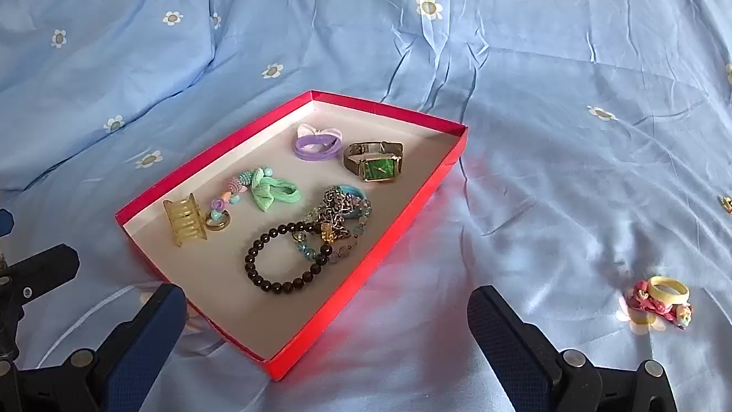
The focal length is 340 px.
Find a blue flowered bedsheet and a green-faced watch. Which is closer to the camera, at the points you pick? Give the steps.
Blue flowered bedsheet: pixel (66, 75), depth ≈ 53.0 cm
Green-faced watch: pixel (370, 160), depth ≈ 29.3 cm
Depths: 29.3 < 53.0
Closer to the camera: green-faced watch
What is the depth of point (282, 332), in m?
0.191
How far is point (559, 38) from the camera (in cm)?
40.1
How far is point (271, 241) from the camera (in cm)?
25.8
